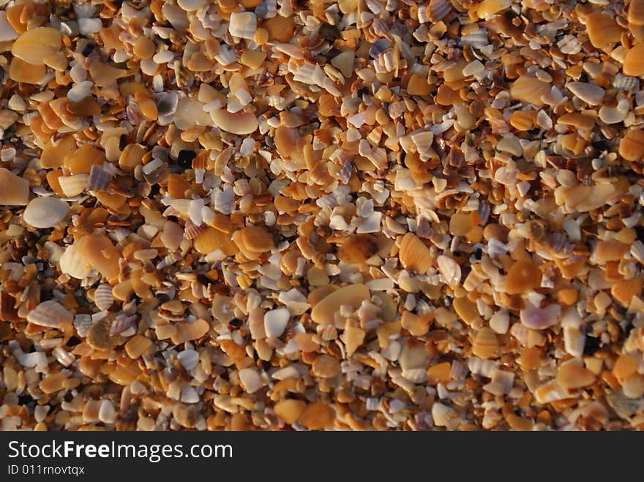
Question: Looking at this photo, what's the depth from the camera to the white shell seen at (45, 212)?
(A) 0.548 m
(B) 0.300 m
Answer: (B) 0.300 m

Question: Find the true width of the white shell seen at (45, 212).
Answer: 0.009 m.

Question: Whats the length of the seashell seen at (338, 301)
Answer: 0.018 m.

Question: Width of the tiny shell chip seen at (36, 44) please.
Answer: 0.011 m.

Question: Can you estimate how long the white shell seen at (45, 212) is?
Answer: 0.014 m.

